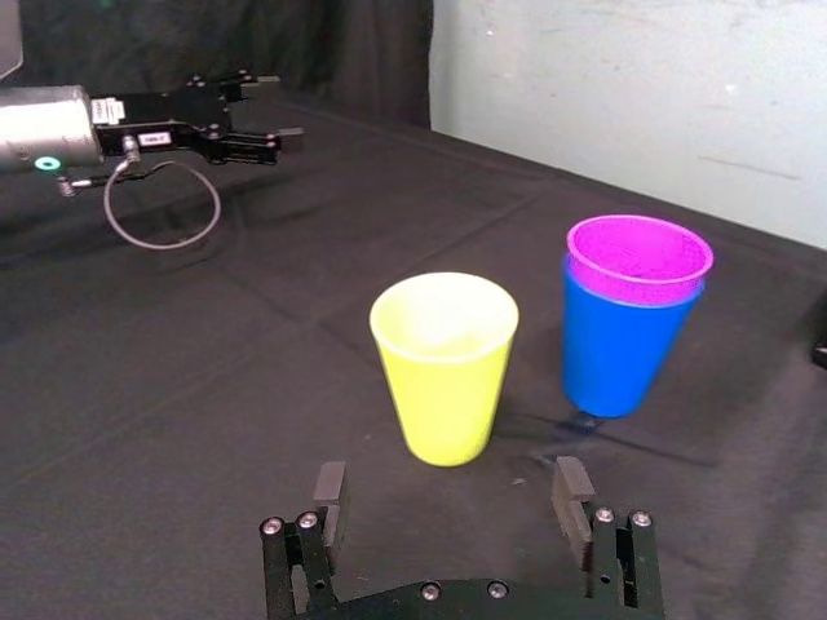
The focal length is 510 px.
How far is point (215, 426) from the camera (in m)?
0.285
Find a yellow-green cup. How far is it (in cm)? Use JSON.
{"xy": [443, 367], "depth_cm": 20.1}
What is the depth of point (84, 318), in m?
0.370
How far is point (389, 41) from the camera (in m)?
0.877
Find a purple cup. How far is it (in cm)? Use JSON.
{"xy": [641, 256], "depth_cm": 26.9}
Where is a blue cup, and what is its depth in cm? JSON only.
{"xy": [619, 353], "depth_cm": 24.2}
